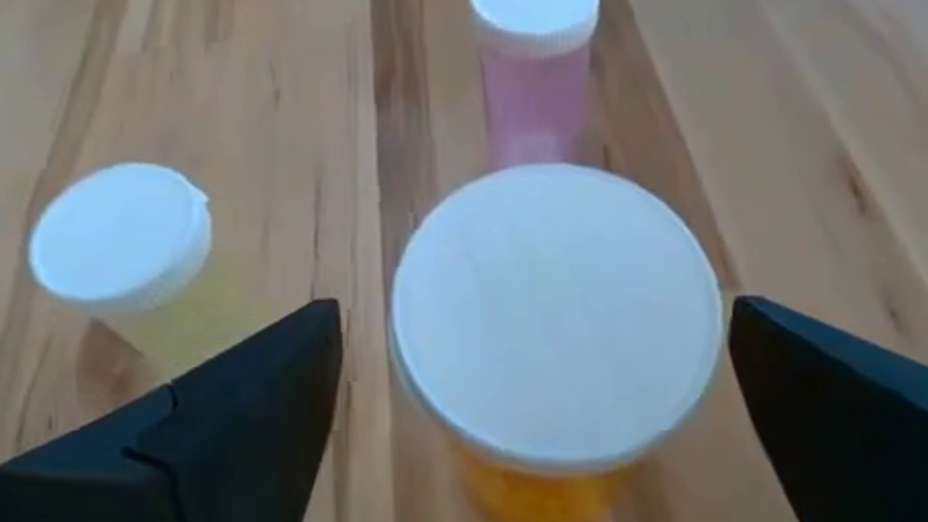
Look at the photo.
| jaw alignment to the pale yellow bottle seen at (119, 249) | 67mm to the left and 14mm up |
| the white cap seen at (555, 304) distance (gripper tips) | 23mm |
| distance from camera to the pale yellow bottle seen at (119, 249) | 102mm |
